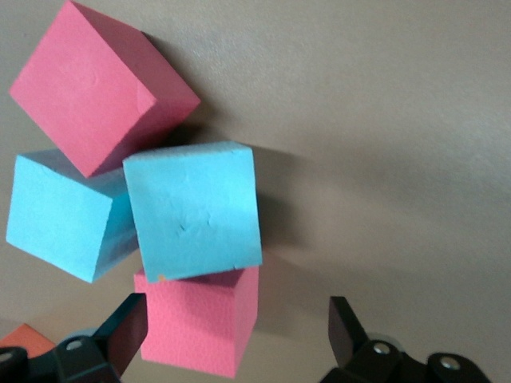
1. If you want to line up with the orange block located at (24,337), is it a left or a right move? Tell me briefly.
Hmm, left.
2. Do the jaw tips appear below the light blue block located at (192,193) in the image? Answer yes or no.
Yes.
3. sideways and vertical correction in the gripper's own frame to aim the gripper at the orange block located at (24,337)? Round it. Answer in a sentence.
The in-plane displacement from the gripper axis to the orange block located at (24,337) amounts to 20cm to the left and 8cm down.
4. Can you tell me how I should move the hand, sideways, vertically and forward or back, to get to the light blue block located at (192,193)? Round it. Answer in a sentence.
The fingertips need to go 2cm to the left, 6cm up and 1cm back.
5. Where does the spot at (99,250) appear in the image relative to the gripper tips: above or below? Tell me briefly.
The spot at (99,250) appears above the gripper tips in the image.
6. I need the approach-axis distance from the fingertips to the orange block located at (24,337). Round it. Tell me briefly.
Looks like 11cm.
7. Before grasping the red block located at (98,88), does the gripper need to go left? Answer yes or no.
yes
